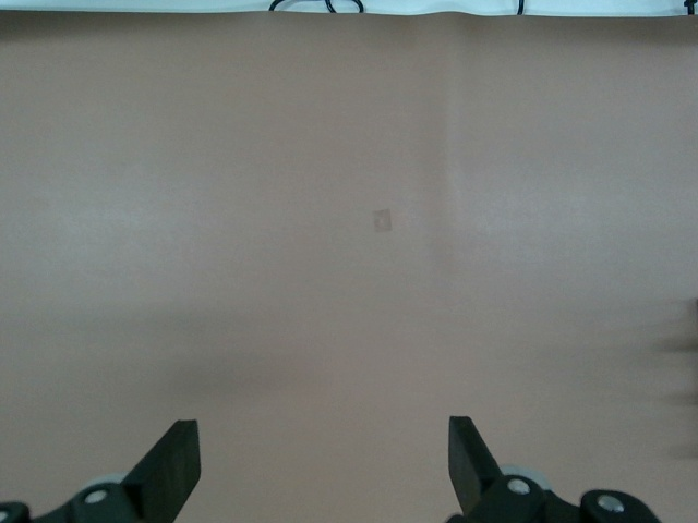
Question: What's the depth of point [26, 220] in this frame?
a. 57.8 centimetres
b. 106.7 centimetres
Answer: a

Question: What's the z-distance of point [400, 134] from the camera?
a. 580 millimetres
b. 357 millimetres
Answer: a

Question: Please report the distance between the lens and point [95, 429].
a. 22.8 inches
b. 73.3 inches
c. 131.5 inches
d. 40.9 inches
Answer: a

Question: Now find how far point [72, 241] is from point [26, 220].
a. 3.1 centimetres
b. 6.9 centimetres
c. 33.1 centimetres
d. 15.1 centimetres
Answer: b

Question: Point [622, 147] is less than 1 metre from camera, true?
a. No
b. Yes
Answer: b

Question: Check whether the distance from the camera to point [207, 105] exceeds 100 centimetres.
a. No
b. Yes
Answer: a

